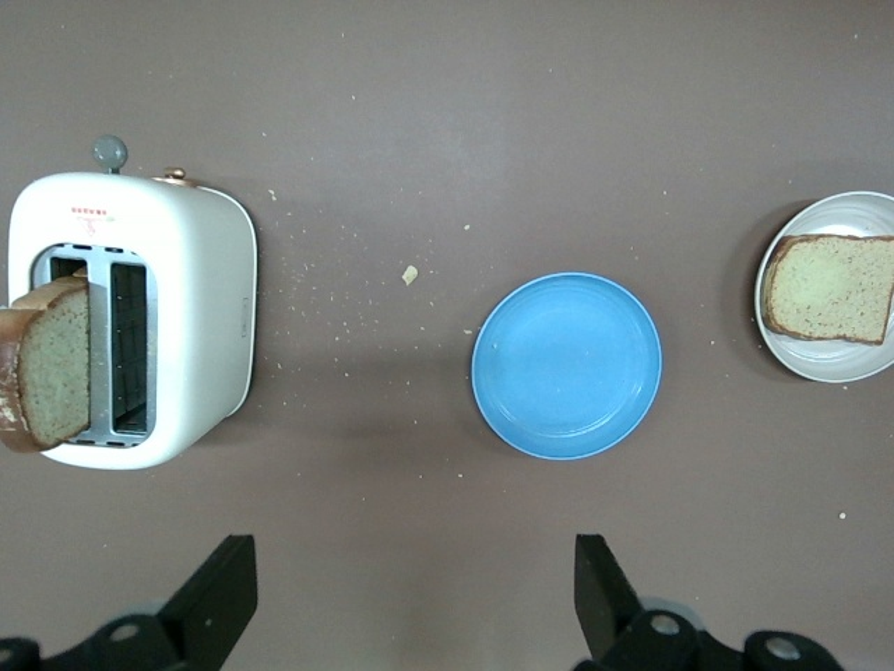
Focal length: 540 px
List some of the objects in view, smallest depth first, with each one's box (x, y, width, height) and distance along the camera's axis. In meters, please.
- bread slice: [0, 277, 89, 175]; 0.344 m
- white toaster: [8, 143, 249, 327]; 0.387 m
- bread slice: [763, 233, 131, 112]; 0.556 m
- white plate: [754, 192, 140, 191]; 0.560 m
- blue plate: [472, 273, 190, 187]; 0.576 m

